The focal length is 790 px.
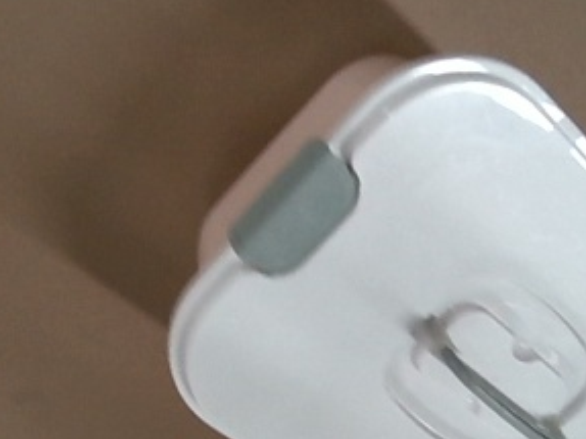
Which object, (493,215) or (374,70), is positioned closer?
(493,215)

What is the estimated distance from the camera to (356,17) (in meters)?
0.497

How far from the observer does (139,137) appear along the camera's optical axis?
501 millimetres

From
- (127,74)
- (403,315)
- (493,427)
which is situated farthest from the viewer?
(127,74)

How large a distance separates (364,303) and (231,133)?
0.166 m

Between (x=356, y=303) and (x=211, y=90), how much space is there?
17.8 centimetres

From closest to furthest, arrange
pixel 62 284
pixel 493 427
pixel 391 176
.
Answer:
pixel 391 176 < pixel 493 427 < pixel 62 284

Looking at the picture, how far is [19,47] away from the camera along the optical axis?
0.469m

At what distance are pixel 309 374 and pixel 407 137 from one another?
0.435 ft

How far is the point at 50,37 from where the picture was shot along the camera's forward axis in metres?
0.469

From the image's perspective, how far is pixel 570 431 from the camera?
18.12 inches

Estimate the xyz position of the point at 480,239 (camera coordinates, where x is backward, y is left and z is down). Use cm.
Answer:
(-39.7, -9.4, 1.1)

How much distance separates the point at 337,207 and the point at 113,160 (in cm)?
19.0

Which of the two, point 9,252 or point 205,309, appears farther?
point 9,252

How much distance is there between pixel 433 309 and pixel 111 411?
28.0 cm

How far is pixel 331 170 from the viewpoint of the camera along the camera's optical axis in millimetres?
364

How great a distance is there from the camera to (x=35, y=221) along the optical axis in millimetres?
509

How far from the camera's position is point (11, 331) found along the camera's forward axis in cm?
53.5

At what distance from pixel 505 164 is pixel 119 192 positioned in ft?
0.820

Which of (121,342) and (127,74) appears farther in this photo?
(121,342)

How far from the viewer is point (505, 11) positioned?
0.513 meters

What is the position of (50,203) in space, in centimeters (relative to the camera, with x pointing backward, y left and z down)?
(-50.6, 15.4, -1.0)

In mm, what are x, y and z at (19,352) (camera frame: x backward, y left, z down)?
(-541, 188, 92)
